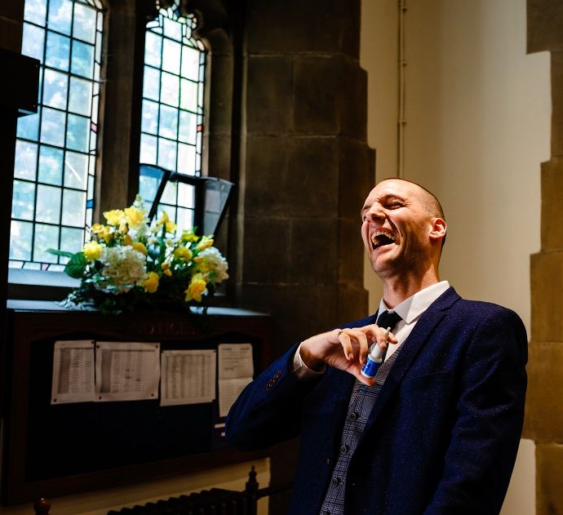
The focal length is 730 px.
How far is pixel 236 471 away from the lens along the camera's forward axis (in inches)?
136

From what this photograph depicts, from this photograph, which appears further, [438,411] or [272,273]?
[272,273]

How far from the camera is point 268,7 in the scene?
3.97 metres

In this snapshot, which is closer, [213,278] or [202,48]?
[213,278]

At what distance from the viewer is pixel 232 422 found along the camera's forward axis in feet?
6.05

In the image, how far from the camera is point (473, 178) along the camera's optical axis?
13.5 feet

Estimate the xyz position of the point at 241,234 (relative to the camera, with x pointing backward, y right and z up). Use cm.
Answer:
(-385, -21, 12)

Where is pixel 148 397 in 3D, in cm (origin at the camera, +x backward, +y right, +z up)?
(-300, -54, -57)

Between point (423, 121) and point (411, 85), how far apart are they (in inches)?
9.1

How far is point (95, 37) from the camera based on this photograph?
344 centimetres

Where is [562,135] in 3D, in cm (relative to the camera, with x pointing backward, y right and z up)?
(-381, 146, 63)

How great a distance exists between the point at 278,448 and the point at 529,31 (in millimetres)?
2580

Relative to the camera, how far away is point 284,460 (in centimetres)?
373

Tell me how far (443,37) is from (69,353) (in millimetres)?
2878

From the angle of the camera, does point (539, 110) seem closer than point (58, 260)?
No

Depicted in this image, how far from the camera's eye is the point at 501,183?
399 centimetres

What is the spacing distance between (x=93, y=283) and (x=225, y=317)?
28.0 inches

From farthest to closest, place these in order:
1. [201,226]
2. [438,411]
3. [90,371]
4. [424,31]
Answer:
[424,31]
[201,226]
[90,371]
[438,411]

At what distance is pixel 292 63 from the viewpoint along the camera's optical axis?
3908mm

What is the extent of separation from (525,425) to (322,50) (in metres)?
2.22

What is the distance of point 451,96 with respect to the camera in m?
4.24

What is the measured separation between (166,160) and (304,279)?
0.94 meters

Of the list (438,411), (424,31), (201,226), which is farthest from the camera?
(424,31)
